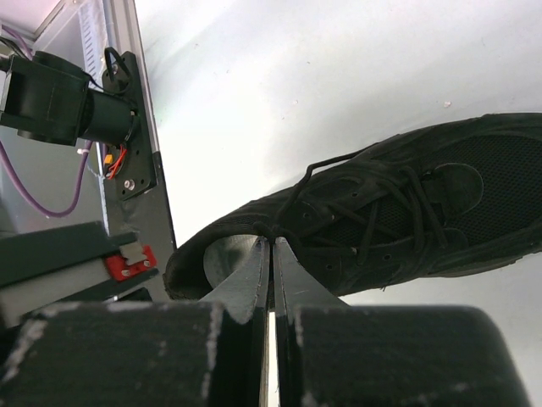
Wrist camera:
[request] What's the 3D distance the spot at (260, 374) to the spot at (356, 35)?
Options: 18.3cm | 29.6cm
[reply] 29.6cm
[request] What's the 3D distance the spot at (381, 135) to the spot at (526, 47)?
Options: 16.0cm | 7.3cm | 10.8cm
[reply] 10.8cm
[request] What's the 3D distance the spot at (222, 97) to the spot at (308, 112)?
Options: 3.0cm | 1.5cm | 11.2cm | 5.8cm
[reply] 11.2cm
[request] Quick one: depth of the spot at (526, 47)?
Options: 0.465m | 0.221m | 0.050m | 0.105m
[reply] 0.221m
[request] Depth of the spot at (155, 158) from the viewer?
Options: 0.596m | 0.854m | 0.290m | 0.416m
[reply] 0.416m
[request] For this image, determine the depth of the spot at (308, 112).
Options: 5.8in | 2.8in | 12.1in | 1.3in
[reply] 12.1in
